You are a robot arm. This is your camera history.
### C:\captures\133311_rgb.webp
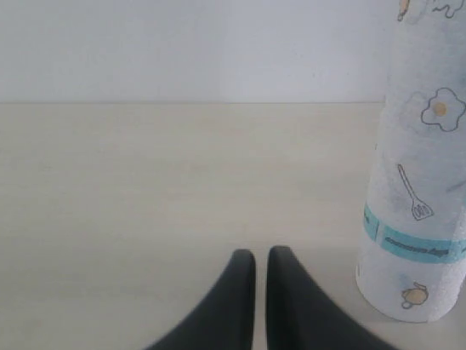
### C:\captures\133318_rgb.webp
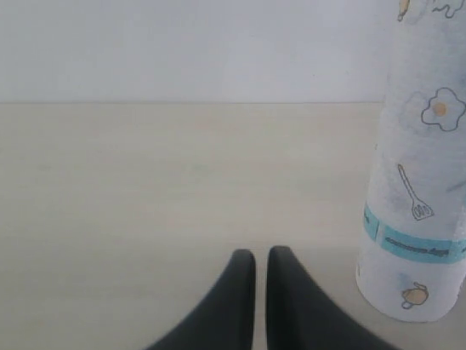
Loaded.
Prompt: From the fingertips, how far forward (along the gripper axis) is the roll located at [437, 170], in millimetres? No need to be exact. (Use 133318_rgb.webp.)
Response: About 138 millimeters.

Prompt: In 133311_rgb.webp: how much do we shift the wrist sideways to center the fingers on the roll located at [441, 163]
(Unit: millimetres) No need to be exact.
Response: Right by 105 millimeters.

